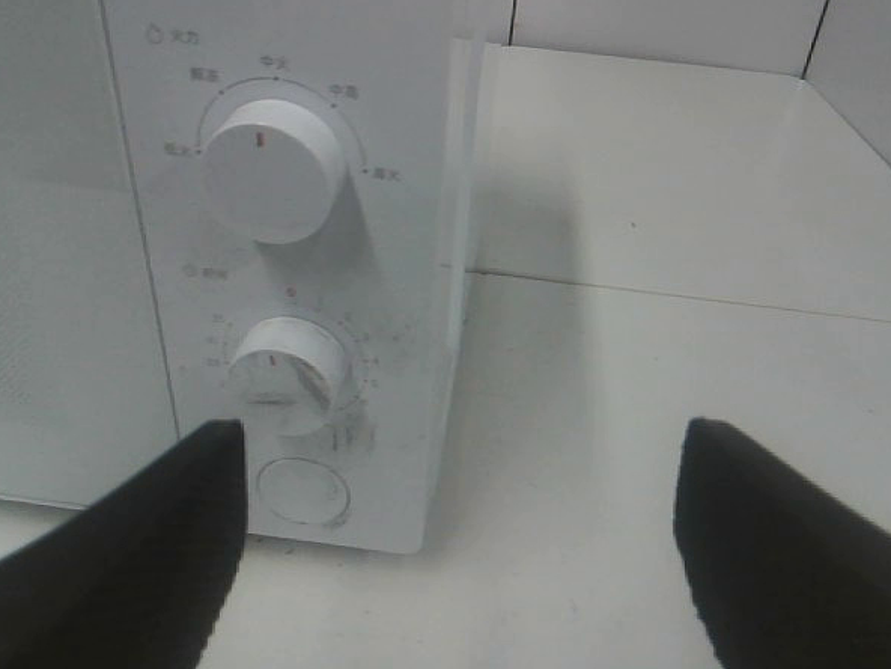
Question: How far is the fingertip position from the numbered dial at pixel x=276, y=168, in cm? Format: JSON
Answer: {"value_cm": 11}

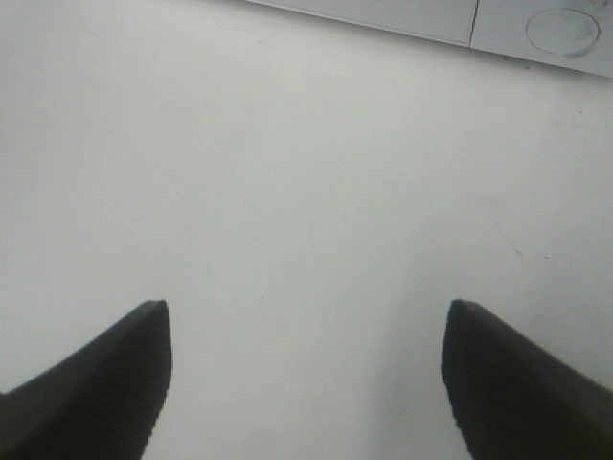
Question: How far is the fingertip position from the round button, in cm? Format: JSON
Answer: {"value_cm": 24}

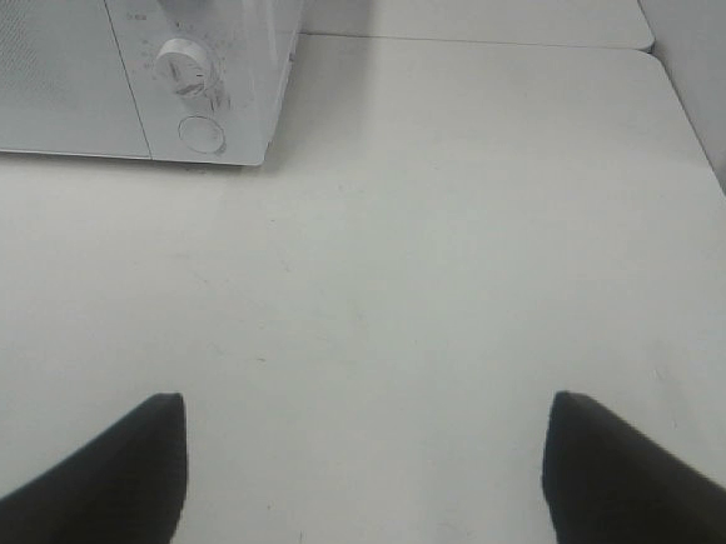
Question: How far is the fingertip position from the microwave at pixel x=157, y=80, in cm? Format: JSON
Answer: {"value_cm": 41}

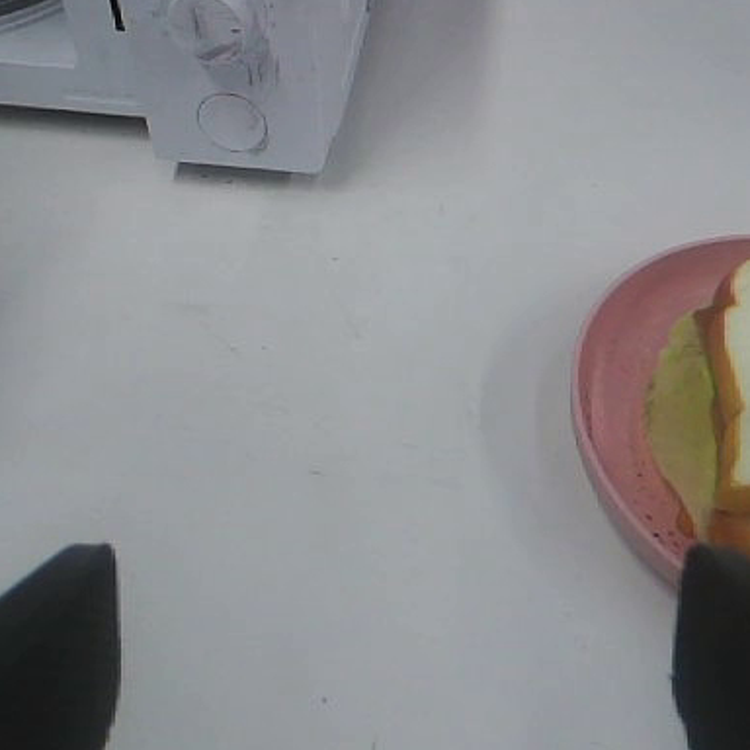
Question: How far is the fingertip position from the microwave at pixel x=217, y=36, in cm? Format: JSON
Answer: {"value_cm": 38}

